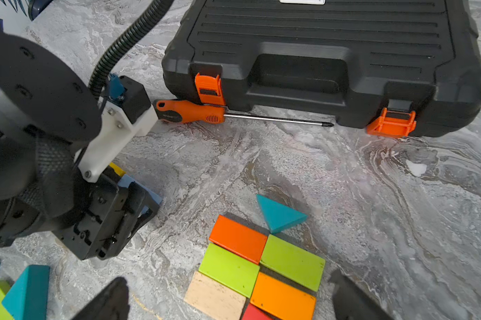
Q: Which of the orange-handled screwdriver near <174, 111> and the teal triangular block near <282, 218> is at the front, depth-wise? Answer in a sentence.
A: Comparing the orange-handled screwdriver near <174, 111> with the teal triangular block near <282, 218>, the nearer to the camera is the teal triangular block.
Q: From the camera, how far is the lime green block near <225, 267>? Answer in a sentence.
A: In camera coordinates, the lime green block near <225, 267> has a depth of 24.7 cm.
Q: The lime green block near <225, 267> length? Answer in a sentence.
A: Physically, the lime green block near <225, 267> is about 5.9 cm in length.
